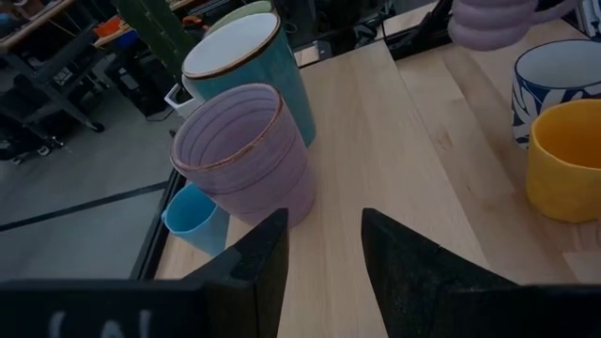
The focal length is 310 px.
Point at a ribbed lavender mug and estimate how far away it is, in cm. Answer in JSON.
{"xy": [247, 127], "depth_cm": 24.0}
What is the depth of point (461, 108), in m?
0.467
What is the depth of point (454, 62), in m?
0.543
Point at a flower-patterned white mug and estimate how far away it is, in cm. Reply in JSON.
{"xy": [558, 69], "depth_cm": 32.0}
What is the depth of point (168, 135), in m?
2.610
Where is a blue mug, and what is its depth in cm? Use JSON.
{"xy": [242, 55], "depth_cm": 22.6}
